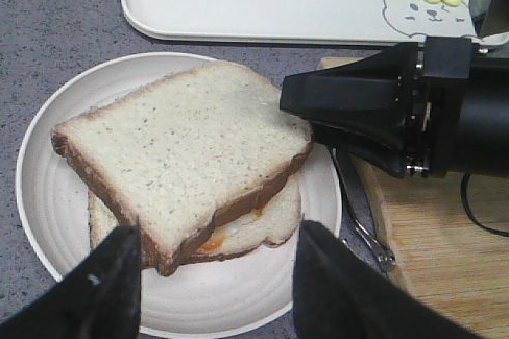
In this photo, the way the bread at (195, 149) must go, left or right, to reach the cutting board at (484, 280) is right.
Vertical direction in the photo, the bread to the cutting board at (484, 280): down.
